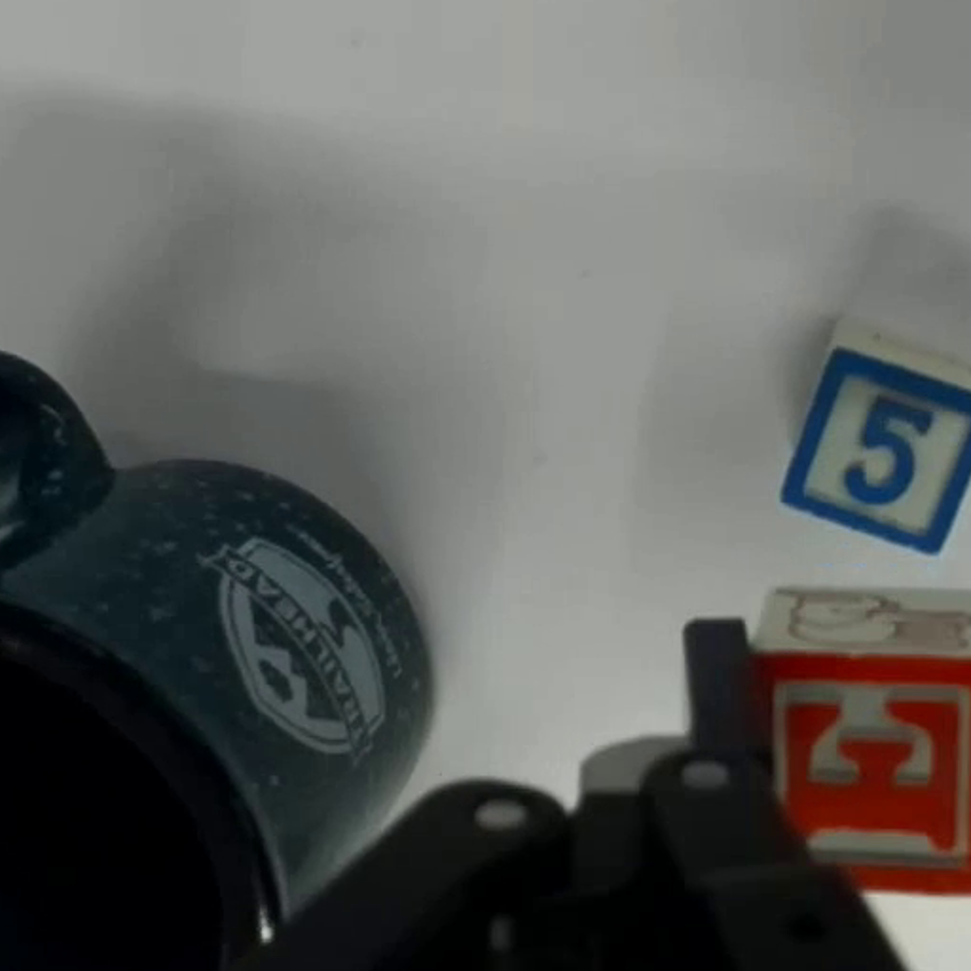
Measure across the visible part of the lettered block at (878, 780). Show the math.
True size ≈ 3.7 cm
Edge pixels: (877, 887), (881, 590)
Size in pixels = √((881 - 877)² + (887 - 590)²) = 297 px
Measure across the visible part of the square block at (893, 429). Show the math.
True size ≈ 3.2 cm
Edge pixels: (857, 529), (923, 351)
Size in pixels = √((923 - 857)² + (529 - 351)²) = 190 px
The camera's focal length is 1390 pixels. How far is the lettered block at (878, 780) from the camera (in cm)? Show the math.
Distance = focal length × true size / size in pixels = 1390 × 3.7 / 297 = 17.3 cm
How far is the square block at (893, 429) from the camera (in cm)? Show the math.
Distance = focal length × true size / size in pixels = 1390 × 3.2 / 190 = 23.4 cm
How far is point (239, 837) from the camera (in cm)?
21.2
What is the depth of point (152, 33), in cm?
26.8
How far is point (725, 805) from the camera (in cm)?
12.2
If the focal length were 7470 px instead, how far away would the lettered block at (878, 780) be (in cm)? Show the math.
Distance = focal length × true size / size in pixels = 7470 × 3.7 / 297 = 93.1 cm
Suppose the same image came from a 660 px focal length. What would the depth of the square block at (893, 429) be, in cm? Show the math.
Distance = focal length × true size / size in pixels = 660 × 3.2 / 190 = 11.1 cm
